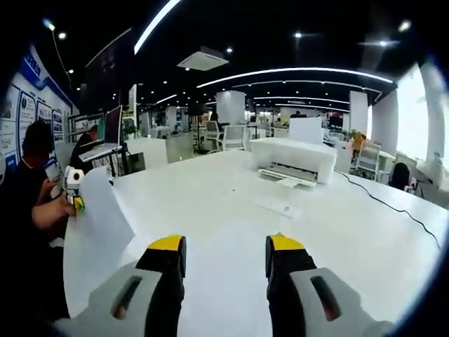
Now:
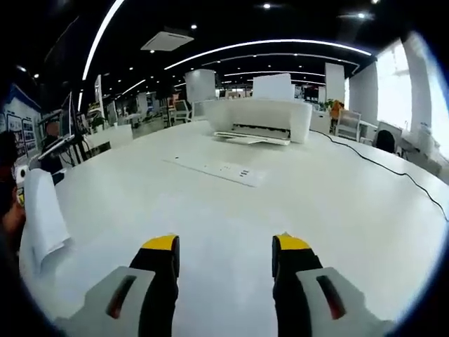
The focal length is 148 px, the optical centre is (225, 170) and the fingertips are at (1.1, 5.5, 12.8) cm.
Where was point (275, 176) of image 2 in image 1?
[306, 212]
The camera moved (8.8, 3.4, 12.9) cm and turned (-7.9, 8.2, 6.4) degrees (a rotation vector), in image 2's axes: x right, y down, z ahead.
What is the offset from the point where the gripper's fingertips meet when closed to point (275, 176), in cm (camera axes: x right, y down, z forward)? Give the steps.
Same point in image 1: (306, 212)
Lens distortion: too large to triangulate
Depth ≈ 28.4 cm
Right of the camera ≈ 10.0 cm
Down from the camera ≈ 1.2 cm
Offset = (right, down, depth) - fingertips = (10.0, 1.2, 28.4) - (1.1, 5.5, 12.8) = (8.9, -4.3, 15.6) cm
Would closing now pinch that exact spot? no
